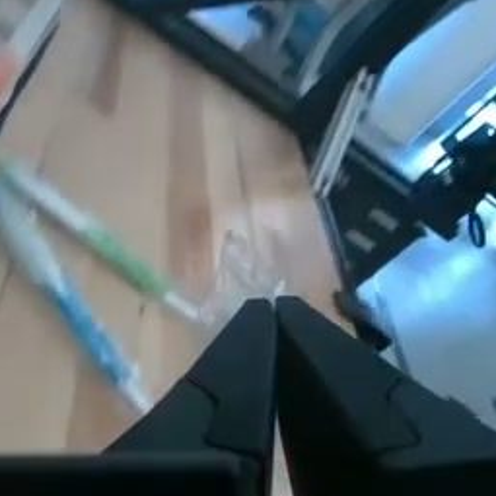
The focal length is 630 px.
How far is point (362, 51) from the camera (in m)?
0.68
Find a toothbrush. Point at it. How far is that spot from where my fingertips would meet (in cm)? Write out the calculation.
Where the fingertips would meet: pixel (278, 322), depth ≈ 11.0 cm
Toothbrush: pixel (18, 177), depth ≈ 35.3 cm
Forward = object depth - fingertip depth = 35.3 - 11.0 = 24.3 cm
Right of the fingertips ≈ -12.3 cm
Down from the fingertips ≈ -3.8 cm
Total distance = √(forward² + right² + down²) = √(24.3² + (-12.3)² + (-3.8)²) = 27.5 cm
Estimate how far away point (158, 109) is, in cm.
54.1
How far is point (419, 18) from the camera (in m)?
0.66
